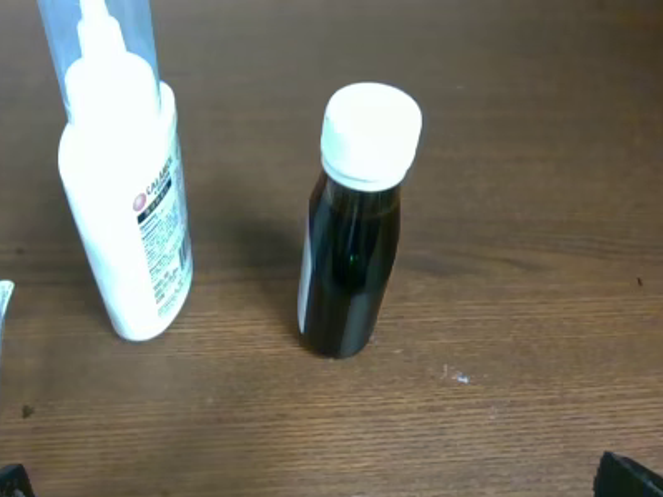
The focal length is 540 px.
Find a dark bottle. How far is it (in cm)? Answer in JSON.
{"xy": [373, 122], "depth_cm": 16.3}
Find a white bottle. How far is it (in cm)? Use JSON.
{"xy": [118, 152], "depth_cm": 16.7}
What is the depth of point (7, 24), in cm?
39.8
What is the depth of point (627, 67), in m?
0.414
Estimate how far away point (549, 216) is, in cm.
30.5
